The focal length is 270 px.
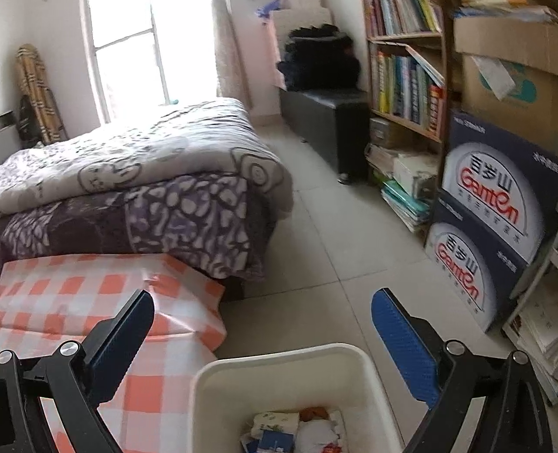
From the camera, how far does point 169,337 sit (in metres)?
0.345

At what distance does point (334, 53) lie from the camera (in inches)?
56.71

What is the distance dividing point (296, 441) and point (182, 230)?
474 mm

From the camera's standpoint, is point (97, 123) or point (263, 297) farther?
point (97, 123)

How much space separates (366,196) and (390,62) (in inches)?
23.12

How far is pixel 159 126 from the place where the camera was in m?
1.099

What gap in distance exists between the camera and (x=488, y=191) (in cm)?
49.2

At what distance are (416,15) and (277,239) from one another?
0.897 metres

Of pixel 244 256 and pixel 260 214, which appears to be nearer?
pixel 244 256

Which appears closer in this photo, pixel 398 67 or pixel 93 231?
pixel 93 231

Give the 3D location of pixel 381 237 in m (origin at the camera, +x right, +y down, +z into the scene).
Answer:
(0.364, 0.041, 0.910)

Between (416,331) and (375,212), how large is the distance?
1025 mm

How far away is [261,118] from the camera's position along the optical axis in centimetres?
239.6

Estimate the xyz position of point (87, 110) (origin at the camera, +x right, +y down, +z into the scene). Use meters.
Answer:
(-1.939, -1.179, 2.037)

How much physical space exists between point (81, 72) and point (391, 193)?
289.4 centimetres

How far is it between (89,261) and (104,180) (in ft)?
0.691

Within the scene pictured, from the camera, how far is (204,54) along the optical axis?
2.076 metres

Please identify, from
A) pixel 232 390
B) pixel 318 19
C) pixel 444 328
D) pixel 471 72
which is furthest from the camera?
pixel 318 19

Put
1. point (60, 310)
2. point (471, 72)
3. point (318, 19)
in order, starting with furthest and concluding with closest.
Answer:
1. point (318, 19)
2. point (471, 72)
3. point (60, 310)

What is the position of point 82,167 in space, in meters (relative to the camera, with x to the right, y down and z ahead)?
(-0.544, -0.163, 0.587)

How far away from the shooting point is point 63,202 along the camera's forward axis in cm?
57.4

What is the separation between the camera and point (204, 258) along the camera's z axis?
0.552 meters

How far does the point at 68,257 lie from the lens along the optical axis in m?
0.514
